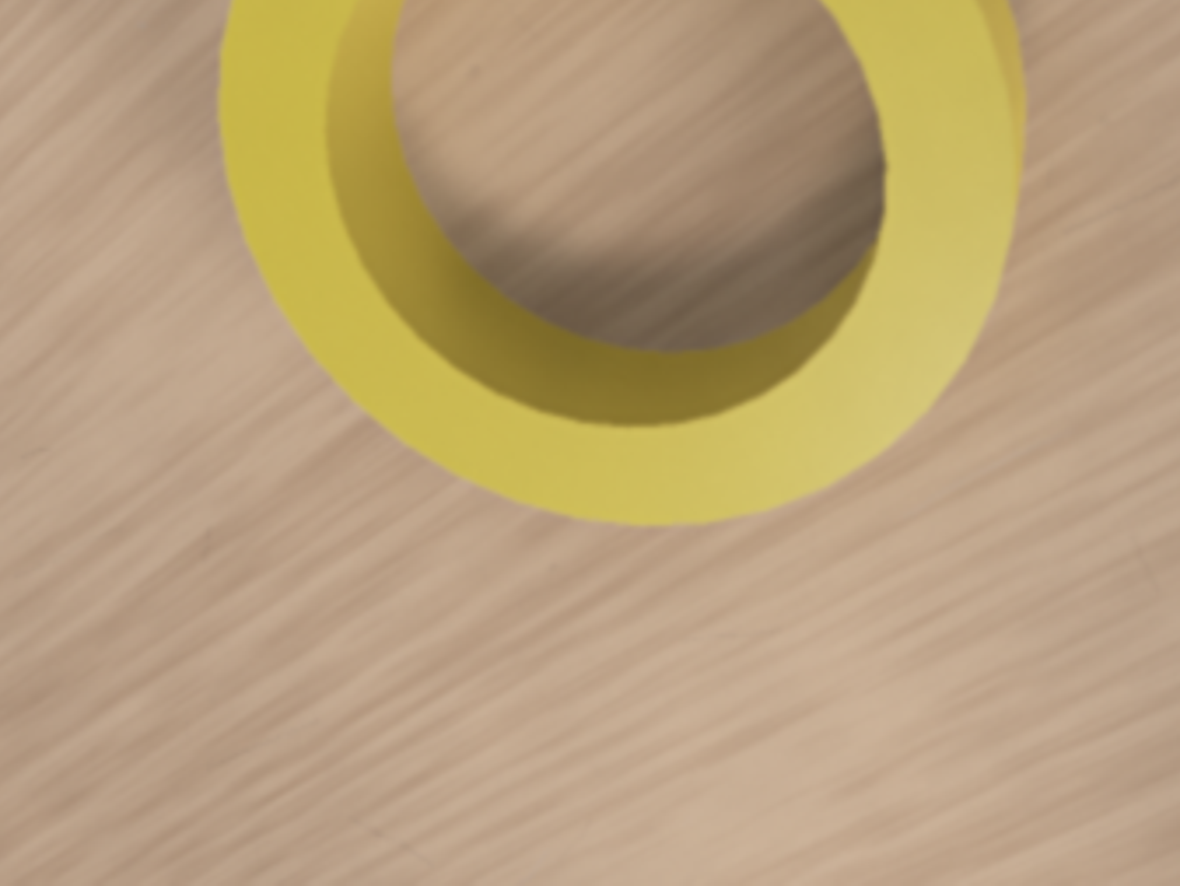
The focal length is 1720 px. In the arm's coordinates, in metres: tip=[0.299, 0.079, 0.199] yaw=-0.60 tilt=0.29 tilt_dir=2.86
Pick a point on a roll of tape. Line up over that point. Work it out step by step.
Roll of tape: at (488, 348)
Going straight down, the gripper lands at: (880, 83)
Error right in the picture ≈ -0.052 m
Error up in the picture ≈ -0.041 m
Picture right, in the arm's axes = (cos(yaw), sin(yaw)) = (cos(-0.60), sin(-0.60)) = (0.825, -0.565)
Picture up, in the arm's axes = (-sin(yaw), cos(yaw)) = (0.565, 0.825)
Move = error right * picture right + error up * picture up = -0.052 * (0.825, -0.565) + (-0.041) * (0.565, 0.825) = (-0.066, -0.004) m
New position = tip + move = (0.299, 0.079) + (-0.066, -0.004) = (0.233, 0.075) m
Distance to move = sqrt((-0.066)^2 + (-0.004)^2) = 0.066 m
Lined up to begin with (within 0.02 m)? 0.066 >= 0.02, so no
